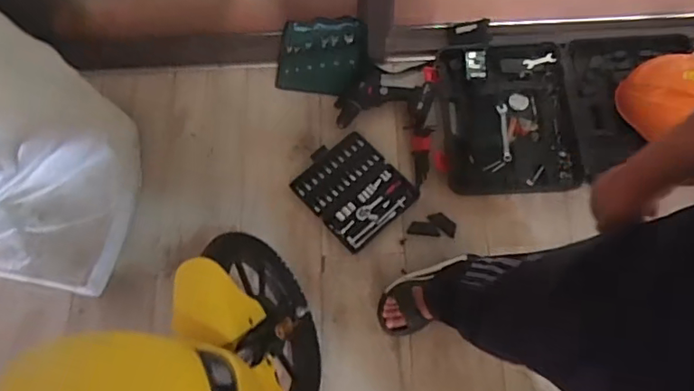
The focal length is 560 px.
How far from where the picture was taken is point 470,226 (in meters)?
1.366

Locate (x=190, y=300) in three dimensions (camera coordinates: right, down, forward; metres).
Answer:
(-0.255, 0.171, 0.904)

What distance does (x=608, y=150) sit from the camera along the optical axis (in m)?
1.396

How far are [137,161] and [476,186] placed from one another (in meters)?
0.825

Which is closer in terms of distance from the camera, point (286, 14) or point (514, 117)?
point (514, 117)

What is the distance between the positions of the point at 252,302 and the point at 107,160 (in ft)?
1.831

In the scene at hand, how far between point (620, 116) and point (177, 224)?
3.799ft

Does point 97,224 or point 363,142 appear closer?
point 97,224

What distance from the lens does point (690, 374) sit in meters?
0.379

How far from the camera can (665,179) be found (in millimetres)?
514

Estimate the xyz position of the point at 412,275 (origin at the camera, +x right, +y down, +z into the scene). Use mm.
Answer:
(153, 187, 1297)

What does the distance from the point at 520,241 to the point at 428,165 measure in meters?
0.290

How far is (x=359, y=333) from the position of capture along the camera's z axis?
1.275 meters

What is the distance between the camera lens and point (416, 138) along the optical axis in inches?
55.96

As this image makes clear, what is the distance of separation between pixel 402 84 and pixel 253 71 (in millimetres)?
400

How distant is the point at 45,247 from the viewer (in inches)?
48.63

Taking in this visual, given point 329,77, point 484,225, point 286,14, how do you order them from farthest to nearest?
point 286,14 → point 329,77 → point 484,225

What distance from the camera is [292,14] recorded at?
1681mm

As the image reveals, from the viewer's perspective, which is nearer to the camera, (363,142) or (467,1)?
(363,142)

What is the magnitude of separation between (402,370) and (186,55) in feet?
3.144

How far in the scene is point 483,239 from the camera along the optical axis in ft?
4.458

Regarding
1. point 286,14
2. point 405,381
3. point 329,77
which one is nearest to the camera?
point 405,381

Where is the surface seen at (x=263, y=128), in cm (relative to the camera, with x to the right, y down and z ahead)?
(-21.9, -17.7, 145.8)
